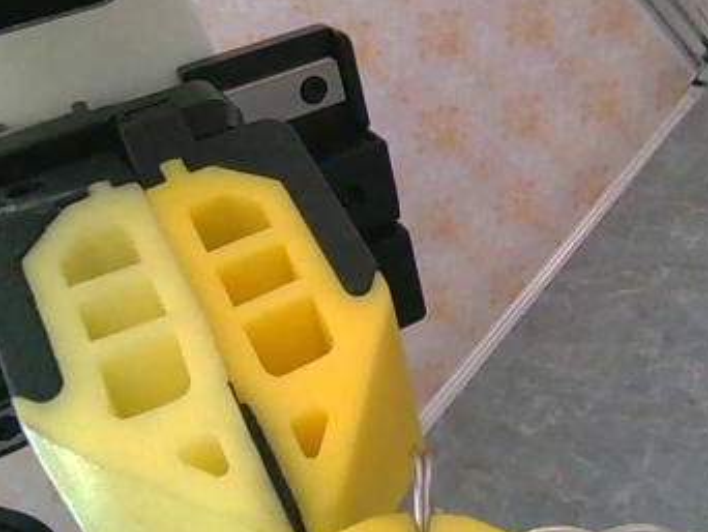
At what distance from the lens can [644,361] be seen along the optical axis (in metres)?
0.632

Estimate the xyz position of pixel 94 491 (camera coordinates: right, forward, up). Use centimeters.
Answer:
(-3.1, 10.1, -2.7)

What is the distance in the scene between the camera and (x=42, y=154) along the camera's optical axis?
0.139 metres

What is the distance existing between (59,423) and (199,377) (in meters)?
0.017

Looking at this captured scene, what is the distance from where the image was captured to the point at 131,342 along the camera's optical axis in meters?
0.108

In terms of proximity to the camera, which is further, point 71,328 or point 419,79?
point 419,79

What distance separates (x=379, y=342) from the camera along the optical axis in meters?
0.109

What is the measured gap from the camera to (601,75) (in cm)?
83.3

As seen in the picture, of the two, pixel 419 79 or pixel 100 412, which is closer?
pixel 100 412

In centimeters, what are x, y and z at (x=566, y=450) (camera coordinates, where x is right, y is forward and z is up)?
(17.2, 64.5, -14.9)

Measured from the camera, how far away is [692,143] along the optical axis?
2.417 ft

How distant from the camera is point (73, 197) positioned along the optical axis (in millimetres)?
127

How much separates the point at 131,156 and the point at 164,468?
0.190 feet

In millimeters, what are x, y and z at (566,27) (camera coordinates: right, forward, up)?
(217, 806, 244)

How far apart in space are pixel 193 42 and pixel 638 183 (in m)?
0.683

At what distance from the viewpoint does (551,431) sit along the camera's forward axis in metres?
0.668

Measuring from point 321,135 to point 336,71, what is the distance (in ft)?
0.045

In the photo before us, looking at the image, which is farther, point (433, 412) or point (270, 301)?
point (433, 412)

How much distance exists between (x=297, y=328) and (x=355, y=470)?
0.024 metres

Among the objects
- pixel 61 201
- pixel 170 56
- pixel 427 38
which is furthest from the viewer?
pixel 427 38

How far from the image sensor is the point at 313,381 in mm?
104

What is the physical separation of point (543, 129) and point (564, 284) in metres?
0.178

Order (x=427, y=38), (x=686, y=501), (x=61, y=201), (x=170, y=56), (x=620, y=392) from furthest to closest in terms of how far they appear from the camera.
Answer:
(x=427, y=38) → (x=620, y=392) → (x=686, y=501) → (x=170, y=56) → (x=61, y=201)
